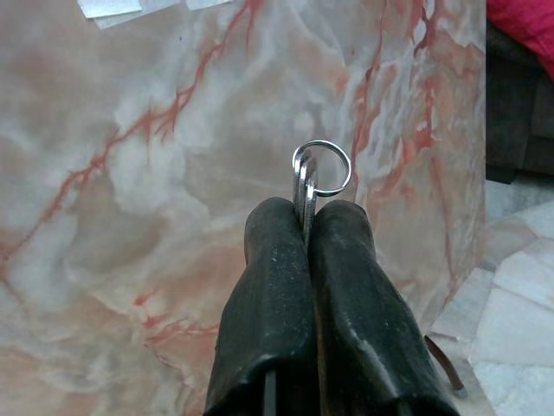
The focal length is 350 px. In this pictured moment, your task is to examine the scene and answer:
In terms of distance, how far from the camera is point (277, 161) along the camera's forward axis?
31.4 centimetres

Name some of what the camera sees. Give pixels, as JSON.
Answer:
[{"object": "silver key ring", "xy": [323, 167]}]

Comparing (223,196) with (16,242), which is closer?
(16,242)

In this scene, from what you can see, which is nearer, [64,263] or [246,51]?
[64,263]

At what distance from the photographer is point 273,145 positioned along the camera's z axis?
30.6 cm

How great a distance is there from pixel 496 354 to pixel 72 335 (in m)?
0.935

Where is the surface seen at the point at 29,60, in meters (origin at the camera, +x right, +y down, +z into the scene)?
(-0.133, -0.078, 0.188)

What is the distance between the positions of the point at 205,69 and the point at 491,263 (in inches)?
40.80

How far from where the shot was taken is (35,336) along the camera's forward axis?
0.743ft

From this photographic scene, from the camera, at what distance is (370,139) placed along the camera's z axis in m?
0.391

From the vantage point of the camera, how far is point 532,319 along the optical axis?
2.862 feet

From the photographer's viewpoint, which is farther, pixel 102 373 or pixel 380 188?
pixel 380 188

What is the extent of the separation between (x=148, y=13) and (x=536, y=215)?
1244 mm

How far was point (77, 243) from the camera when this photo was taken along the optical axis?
22.7 centimetres

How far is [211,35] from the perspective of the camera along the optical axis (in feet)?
0.806

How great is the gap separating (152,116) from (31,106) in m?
0.067

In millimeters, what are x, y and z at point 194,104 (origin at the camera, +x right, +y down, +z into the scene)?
(-60, -72, 251)

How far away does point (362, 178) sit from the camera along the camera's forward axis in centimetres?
40.1
